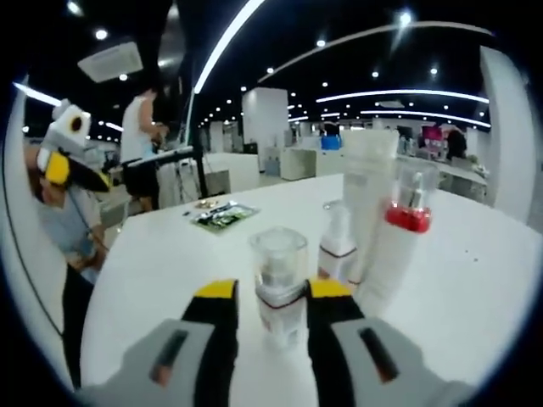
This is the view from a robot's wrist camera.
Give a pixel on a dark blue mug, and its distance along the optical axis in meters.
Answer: I can't tell, because I don't see any dark blue mug.
red-collar pump visible? True or false?
Answer: true
Give the pixel coordinates of a small bottle.
Answer: column 279, row 284
Locate any table with one point.
Answer: column 153, row 271
